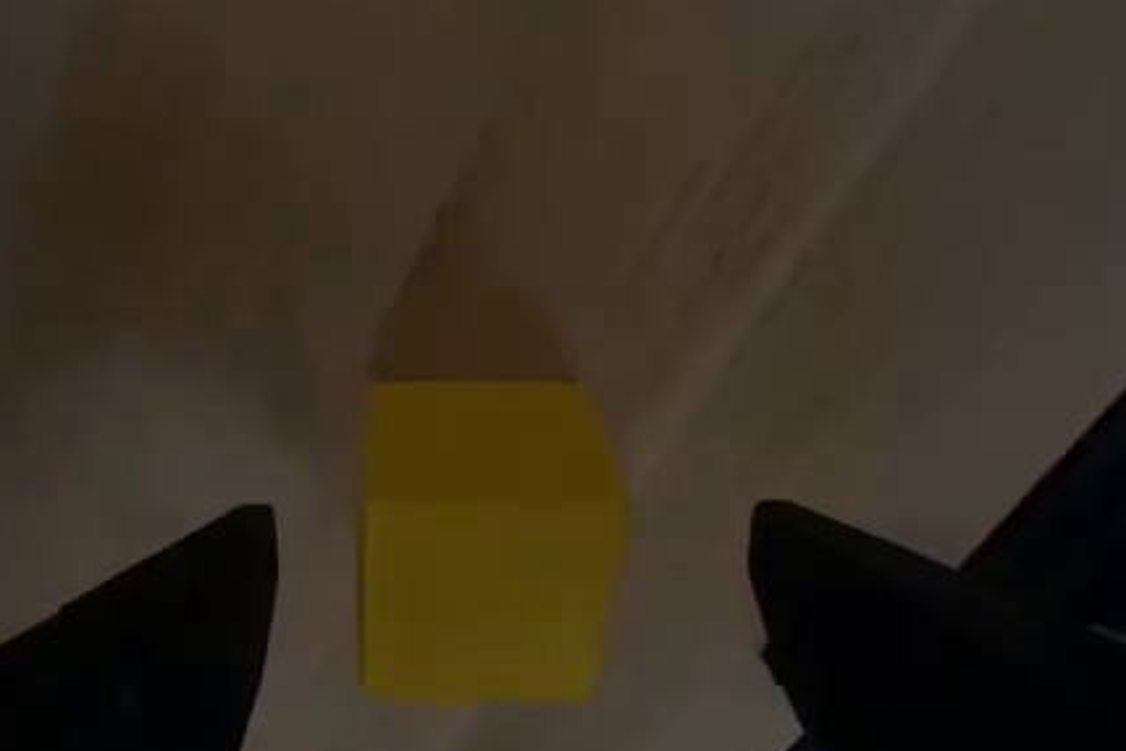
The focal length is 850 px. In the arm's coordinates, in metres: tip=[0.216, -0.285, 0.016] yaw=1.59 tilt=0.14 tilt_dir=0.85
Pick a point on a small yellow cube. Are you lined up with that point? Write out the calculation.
Small yellow cube: at (486, 534)
Going straight down, the gripper lands at: (521, 537)
Error right in the image ~ -0.006 m
Error up in the image ~ 0.010 m
Image right, in the arm's axes = (cos(yaw), sin(yaw)) = (cos(1.59), sin(1.59)) = (-0.019, 1.000)
Image up, in the arm's axes = (-sin(yaw), cos(yaw)) = (-1.000, -0.019)
Move = error right * image right + error up * image up = -0.006 * (-0.019, 1.000) + 0.010 * (-1.000, -0.019) = (-0.010, -0.006) m
New position = tip + move = (0.216, -0.285) + (-0.010, -0.006) = (0.206, -0.291) m
Length of the move = sqrt((-0.010)**2 + (-0.006)**2) = 0.012 m
Lined up (within 0.02 m)? 0.012 < 0.02, so yes
